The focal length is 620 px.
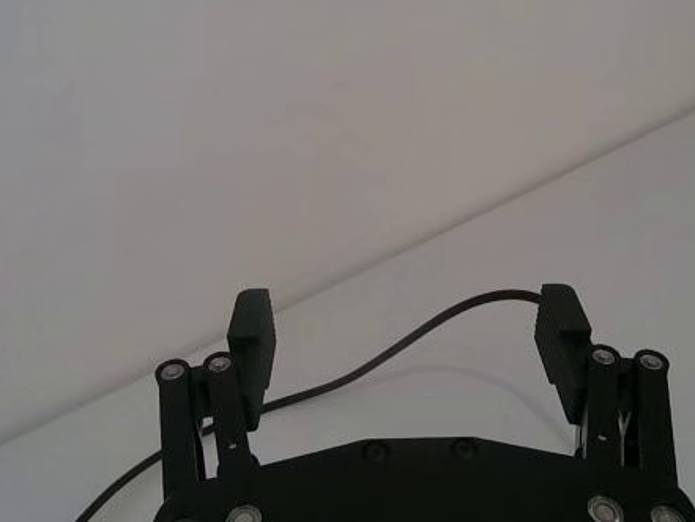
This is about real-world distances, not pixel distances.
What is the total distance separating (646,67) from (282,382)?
445mm

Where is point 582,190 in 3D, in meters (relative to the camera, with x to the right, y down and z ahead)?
(0.203, -0.061, 0.522)

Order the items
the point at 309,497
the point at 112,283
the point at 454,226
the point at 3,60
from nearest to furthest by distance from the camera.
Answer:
1. the point at 309,497
2. the point at 3,60
3. the point at 112,283
4. the point at 454,226

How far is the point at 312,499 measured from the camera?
0.363ft

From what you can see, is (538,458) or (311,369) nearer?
(538,458)

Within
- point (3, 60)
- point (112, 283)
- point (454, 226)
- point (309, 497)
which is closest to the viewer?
point (309, 497)

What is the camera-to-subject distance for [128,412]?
43.4cm

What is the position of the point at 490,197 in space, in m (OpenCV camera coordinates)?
(0.127, -0.056, 0.541)

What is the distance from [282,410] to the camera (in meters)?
0.392

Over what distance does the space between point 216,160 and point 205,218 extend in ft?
0.134

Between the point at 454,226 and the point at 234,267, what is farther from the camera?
the point at 454,226

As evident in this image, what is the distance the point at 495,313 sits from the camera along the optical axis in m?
0.413

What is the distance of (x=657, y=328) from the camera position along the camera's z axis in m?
0.342

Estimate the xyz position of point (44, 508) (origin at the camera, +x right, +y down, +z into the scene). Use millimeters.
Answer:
(-177, 145, 374)

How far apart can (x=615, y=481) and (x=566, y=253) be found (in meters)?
0.357

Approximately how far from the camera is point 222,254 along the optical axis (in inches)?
17.48

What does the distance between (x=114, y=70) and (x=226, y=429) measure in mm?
292

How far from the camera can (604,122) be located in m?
0.566

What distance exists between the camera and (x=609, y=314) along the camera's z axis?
368 millimetres

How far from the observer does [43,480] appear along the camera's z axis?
15.58 inches

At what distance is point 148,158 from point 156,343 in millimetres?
132

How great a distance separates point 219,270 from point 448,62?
0.764 ft

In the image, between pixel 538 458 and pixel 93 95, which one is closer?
pixel 538 458
